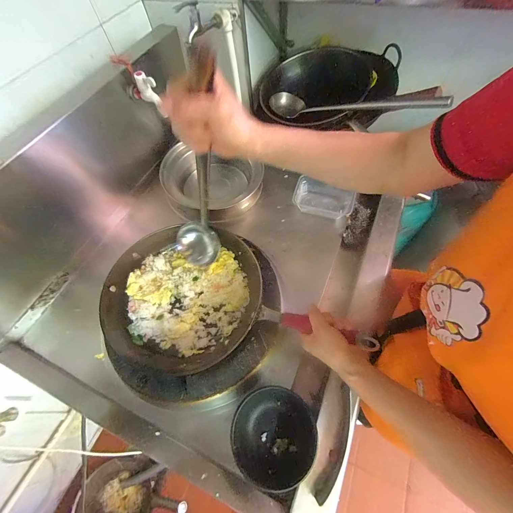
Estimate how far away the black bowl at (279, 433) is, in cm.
48.0
